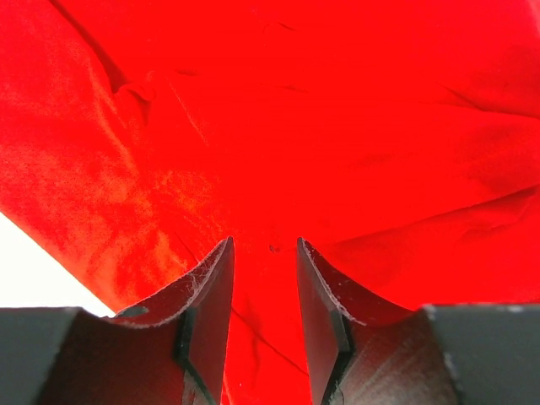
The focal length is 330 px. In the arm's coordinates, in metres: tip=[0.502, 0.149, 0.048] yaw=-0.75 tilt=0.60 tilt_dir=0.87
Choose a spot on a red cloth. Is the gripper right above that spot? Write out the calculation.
Red cloth: pixel (368, 130)
Spot straight below the gripper: (266, 232)
Gap right in the picture ≈ 0.048 m
Gap up in the picture ≈ 0.051 m
Picture right, in the arm's axes = (cos(yaw), sin(yaw)) = (cos(-0.75), sin(-0.75)) = (0.732, -0.682)
Picture up, in the arm's axes = (-sin(yaw), cos(yaw)) = (0.682, 0.732)
Move = gap right × picture right + gap up × picture up = 0.048 × (0.732, -0.682) + 0.051 × (0.682, 0.732) = (0.070, 0.005) m
New position = tip + move = (0.502, 0.149) + (0.070, 0.005) = (0.572, 0.154) m
Distance to move = √(0.070² + 0.005²) = 0.070 m
Lined up (within 0.02 m)? 0.070 ≥ 0.02, so no
